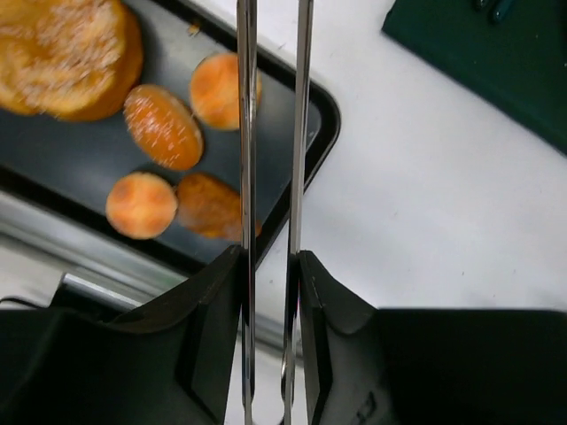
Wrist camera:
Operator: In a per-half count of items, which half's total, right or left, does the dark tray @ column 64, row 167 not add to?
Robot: right
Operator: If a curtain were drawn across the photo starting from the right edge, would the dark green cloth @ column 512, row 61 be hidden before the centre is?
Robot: yes
